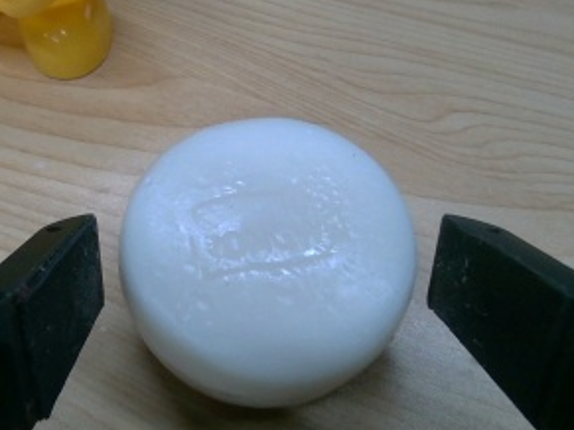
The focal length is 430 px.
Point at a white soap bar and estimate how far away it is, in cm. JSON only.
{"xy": [267, 257], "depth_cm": 8.7}
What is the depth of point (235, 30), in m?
0.171
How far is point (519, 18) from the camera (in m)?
0.178
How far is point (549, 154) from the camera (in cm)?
14.5
